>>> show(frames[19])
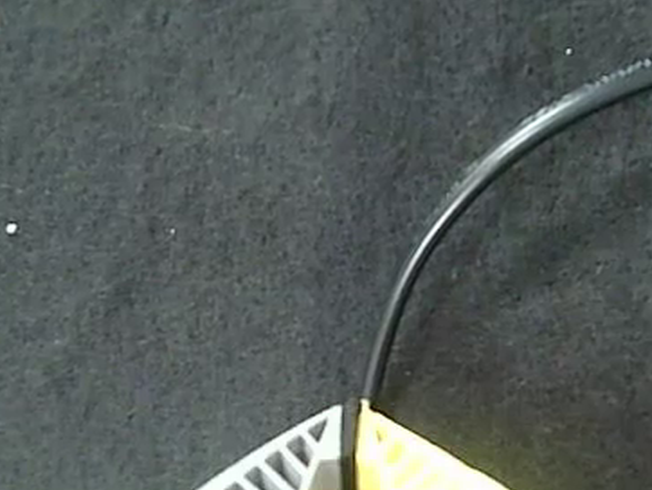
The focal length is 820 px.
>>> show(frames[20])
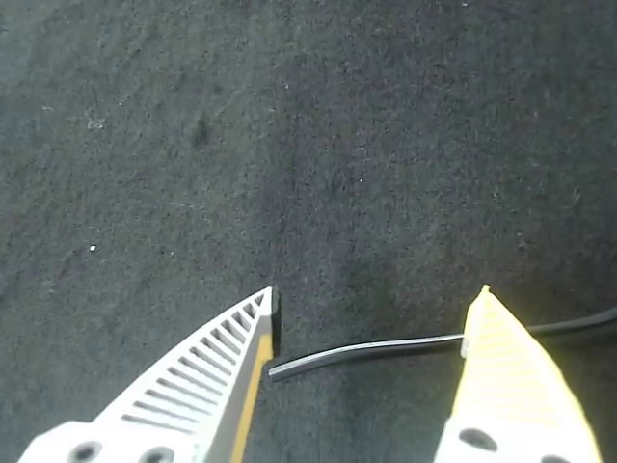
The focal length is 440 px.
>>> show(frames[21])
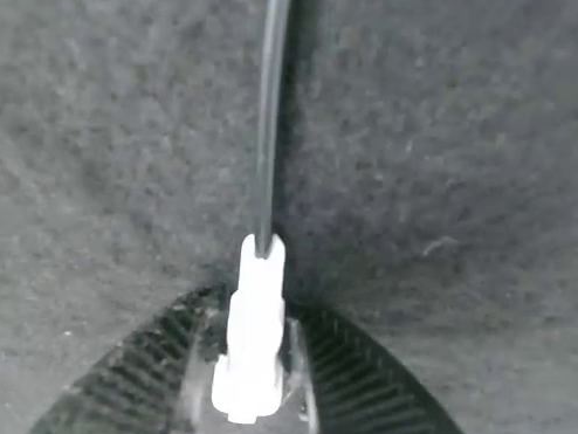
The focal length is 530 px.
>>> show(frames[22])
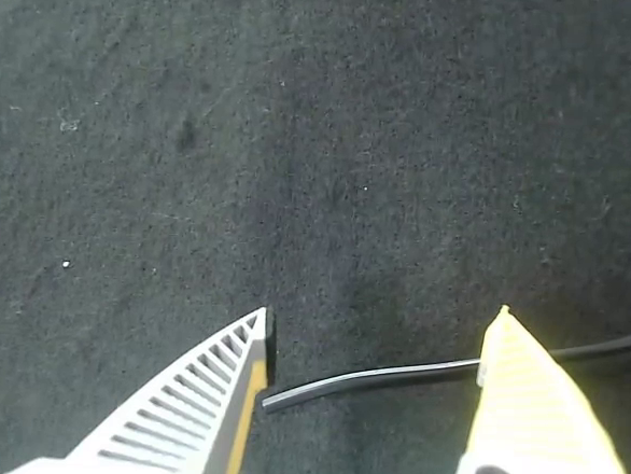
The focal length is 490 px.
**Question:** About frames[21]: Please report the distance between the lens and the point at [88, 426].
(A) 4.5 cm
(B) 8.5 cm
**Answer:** (B)

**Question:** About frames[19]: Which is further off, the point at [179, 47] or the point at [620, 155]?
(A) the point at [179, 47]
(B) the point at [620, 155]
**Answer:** (A)

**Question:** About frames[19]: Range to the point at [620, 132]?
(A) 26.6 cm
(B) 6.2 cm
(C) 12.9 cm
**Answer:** (C)

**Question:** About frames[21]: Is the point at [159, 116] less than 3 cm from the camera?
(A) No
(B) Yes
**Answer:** (A)

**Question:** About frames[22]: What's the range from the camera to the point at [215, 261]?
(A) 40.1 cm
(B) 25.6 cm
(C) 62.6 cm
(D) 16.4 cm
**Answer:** (D)

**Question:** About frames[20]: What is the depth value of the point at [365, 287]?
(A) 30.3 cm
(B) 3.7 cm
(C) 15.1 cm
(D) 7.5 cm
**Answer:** (C)

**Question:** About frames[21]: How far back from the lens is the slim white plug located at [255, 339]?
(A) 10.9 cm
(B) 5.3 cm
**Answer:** (A)

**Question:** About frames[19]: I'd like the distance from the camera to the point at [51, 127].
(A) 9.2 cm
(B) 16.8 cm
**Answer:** (B)

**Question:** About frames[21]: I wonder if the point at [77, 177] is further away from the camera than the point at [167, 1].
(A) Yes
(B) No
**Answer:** (A)

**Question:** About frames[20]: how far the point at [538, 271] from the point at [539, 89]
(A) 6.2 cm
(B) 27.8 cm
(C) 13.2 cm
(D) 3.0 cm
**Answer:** (A)

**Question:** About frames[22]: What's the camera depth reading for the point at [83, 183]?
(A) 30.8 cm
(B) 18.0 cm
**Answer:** (B)

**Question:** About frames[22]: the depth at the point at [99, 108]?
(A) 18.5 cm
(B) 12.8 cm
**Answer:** (A)

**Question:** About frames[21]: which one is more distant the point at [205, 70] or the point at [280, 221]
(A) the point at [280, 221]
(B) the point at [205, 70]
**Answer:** (A)

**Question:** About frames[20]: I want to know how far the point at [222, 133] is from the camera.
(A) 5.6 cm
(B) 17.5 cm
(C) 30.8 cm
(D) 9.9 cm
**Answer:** (B)

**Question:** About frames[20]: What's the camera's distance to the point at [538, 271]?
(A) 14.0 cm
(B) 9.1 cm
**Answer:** (A)

